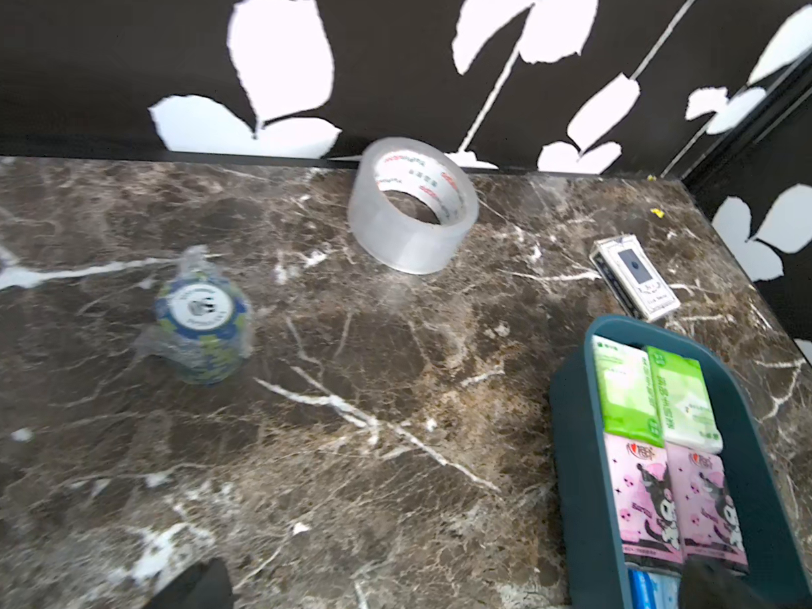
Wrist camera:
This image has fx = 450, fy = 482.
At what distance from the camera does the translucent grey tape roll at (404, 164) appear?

Maybe 15.1 in.

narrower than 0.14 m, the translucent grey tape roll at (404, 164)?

Yes.

